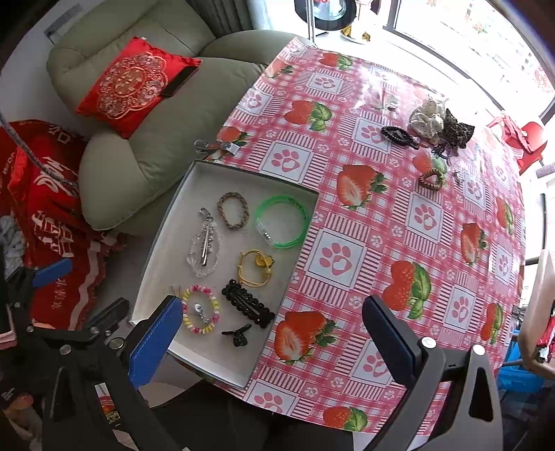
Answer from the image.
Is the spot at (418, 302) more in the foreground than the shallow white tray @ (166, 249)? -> Yes
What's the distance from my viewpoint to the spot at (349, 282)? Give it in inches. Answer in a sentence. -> The camera is separated from the spot at (349, 282) by 11.1 in.
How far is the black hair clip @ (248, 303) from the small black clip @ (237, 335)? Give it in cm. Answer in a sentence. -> The 3D distance between the black hair clip @ (248, 303) and the small black clip @ (237, 335) comes to 4.8 cm.
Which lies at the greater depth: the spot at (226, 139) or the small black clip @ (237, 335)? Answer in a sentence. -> Out of the spot at (226, 139) and the small black clip @ (237, 335), the one further from the camera is the spot at (226, 139).
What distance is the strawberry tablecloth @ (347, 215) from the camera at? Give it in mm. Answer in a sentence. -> The strawberry tablecloth @ (347, 215) lies at roughly 305 mm from the camera.
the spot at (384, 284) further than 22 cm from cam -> Yes
